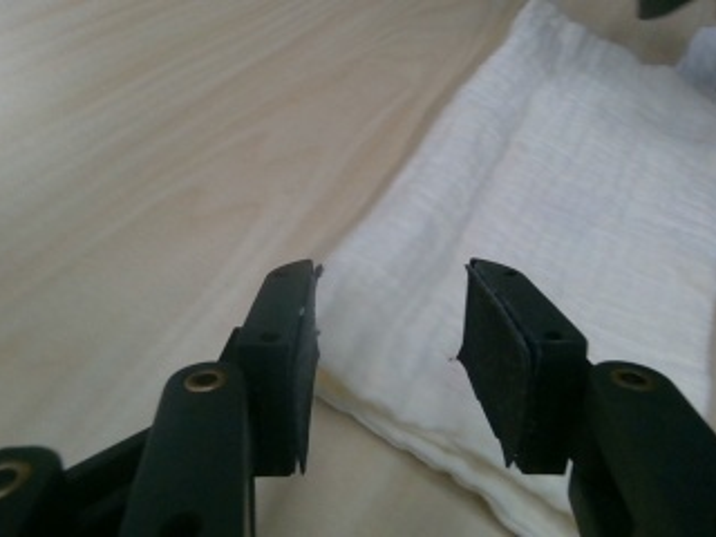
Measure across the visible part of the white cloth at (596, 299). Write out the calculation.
True span ≈ 14.6 cm
Edge pixels: (405, 168), (707, 376)
Span in pixels = √((707 - 405)² + (376 - 168)²) = 367 px
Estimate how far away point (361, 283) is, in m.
0.165
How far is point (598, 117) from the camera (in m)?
0.266
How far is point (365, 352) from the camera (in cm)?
15.8
